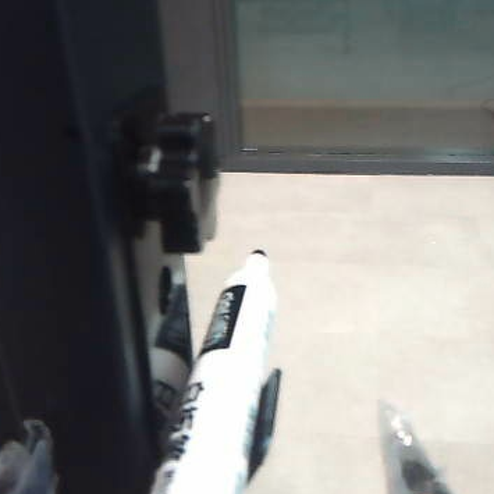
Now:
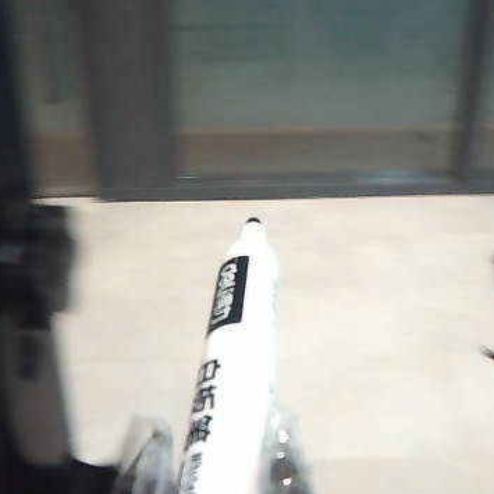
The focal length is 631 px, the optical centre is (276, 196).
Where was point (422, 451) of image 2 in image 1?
[491, 439]
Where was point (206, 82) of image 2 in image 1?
[271, 59]
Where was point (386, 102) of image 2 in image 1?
[456, 80]
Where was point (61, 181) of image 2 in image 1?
hidden
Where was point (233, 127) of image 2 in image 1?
[297, 105]
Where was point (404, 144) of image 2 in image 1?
[474, 123]
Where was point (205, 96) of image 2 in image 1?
[270, 73]
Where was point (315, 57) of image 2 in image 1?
[383, 33]
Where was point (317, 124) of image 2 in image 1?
[384, 102]
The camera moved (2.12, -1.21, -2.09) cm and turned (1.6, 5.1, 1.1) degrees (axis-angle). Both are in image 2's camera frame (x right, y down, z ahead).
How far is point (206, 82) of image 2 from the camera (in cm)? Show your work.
In image 1: (271, 59)
Lens distortion: small
Without the rotation = (271, 59) rotated by (-1.6, -5.1, -1.1) degrees = (212, 77)
Shift in x = 212 - 206 = 6 px, too small to triangulate
Depth by eye ≈ 202.6 cm
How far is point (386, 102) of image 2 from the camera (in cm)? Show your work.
In image 1: (456, 80)
Lens distortion: small
Without the rotation = (456, 80) rotated by (-1.6, -5.1, -1.1) degrees = (394, 98)
Shift in x = 394 - 386 = 8 px, too small to triangulate
Depth by eye ≈ 209.7 cm
